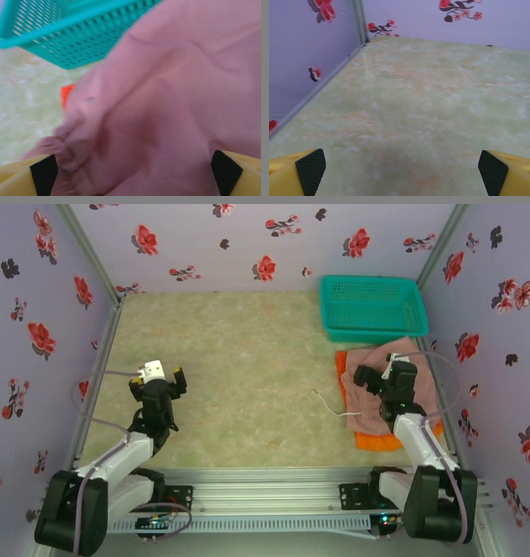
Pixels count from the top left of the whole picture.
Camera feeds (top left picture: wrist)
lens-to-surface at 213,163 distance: 0.093m
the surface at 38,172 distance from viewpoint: 0.077m
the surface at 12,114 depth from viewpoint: 0.276m
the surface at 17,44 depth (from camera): 0.187m
